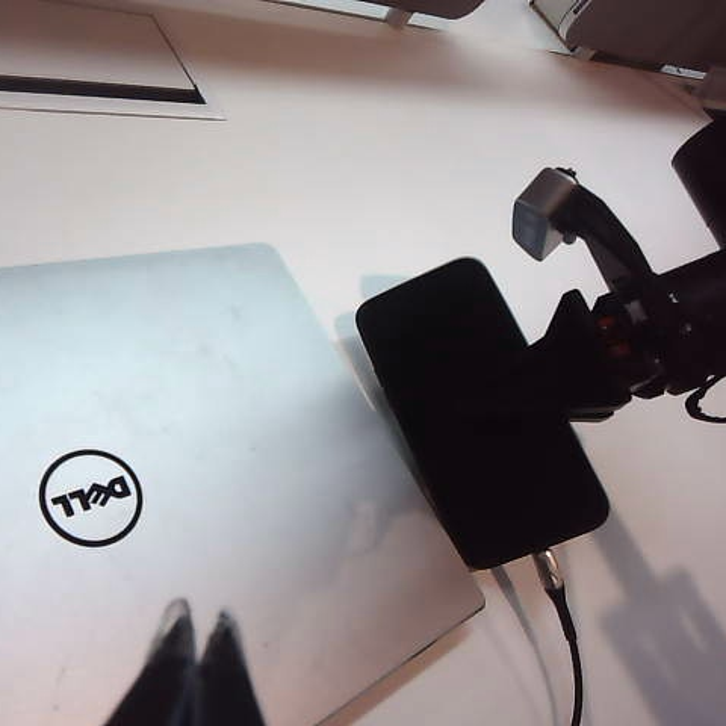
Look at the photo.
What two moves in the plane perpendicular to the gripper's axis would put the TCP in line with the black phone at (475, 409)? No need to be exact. 5 in to the right and 5 in down
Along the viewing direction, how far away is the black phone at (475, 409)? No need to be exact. 14 in
